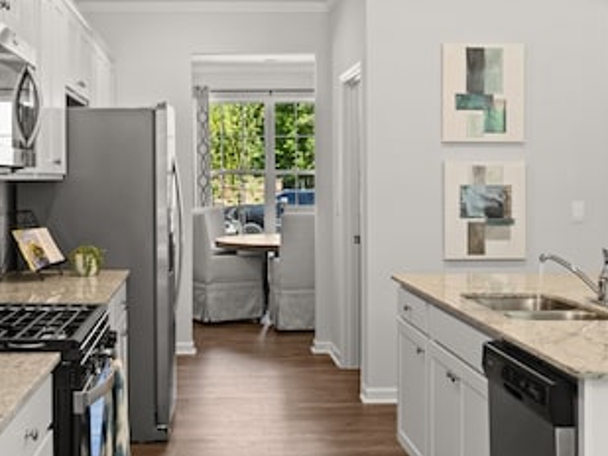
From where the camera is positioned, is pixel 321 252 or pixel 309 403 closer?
pixel 309 403

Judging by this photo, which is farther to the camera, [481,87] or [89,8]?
[89,8]

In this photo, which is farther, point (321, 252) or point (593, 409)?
point (321, 252)

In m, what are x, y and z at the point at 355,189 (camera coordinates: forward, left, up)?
(6.20, -0.35, 0.27)

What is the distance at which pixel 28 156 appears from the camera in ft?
9.93

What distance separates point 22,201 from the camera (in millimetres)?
4620

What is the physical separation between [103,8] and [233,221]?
134 inches

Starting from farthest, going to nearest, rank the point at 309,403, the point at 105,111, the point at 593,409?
the point at 309,403, the point at 105,111, the point at 593,409

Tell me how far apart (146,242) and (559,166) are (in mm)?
2567

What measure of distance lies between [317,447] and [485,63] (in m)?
2.47

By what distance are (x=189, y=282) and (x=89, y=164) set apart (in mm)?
2384

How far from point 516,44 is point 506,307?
2.25m

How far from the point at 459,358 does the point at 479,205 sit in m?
2.21

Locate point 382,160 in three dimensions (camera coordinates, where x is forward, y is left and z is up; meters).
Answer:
(5.28, -0.47, 0.41)

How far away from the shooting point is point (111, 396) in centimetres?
287

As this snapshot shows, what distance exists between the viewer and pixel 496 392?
2.73 meters

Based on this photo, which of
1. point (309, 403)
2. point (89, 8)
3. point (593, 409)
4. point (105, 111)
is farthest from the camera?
point (89, 8)

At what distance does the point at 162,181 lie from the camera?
4663mm

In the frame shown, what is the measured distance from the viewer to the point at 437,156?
17.5 feet

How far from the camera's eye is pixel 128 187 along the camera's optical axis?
15.2 ft

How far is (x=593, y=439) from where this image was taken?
226 cm

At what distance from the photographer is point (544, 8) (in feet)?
17.7

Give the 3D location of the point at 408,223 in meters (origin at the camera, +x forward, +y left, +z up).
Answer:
(5.34, -0.62, 0.03)
